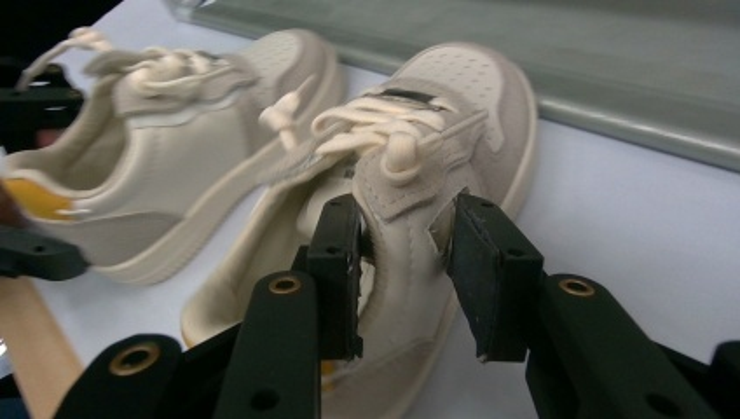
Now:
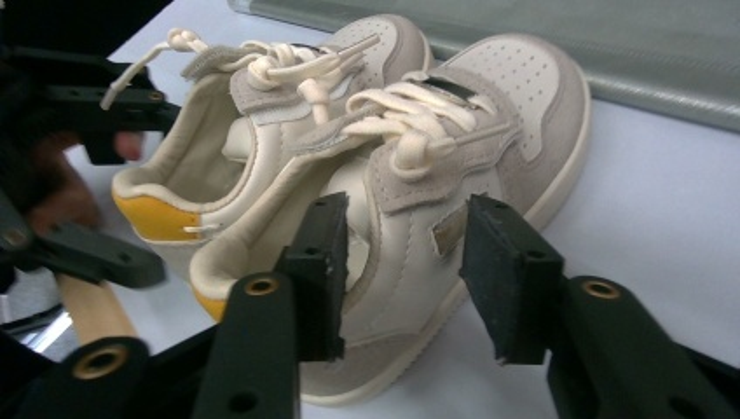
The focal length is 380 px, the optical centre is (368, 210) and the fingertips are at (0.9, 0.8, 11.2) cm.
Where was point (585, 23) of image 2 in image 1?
[491, 37]
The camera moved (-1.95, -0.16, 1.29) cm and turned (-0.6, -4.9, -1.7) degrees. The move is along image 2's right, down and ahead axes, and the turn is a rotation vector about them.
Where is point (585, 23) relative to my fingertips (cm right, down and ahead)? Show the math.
Same point in image 1: (491, 37)
Lens distortion: small
Corrected for the turn = (491, 37) rotated by (0.6, 4.9, 1.7) degrees = (534, 31)
Disparity in x = 534 - 585 = -51 px
Pixels from centre = 534 - 368 = 166 px
Depth = (focal length * move right - pixels from centre * move ahead) / disparity = (380 * (-1.95) - 166 * 1.29) / (-51) = (-741 - 214.14) / (-51) = -955.14 / (-51) = 18.7 cm
Right of the camera ~ 10.8 cm
Down from the camera ~ -9.3 cm
Offset = (right, down, depth) - fingertips = (10.8, -9.3, 18.7) - (0.9, 0.8, 11.2) = (9.9, -10.1, 7.5) cm
Is that point where the fingertips would close? no
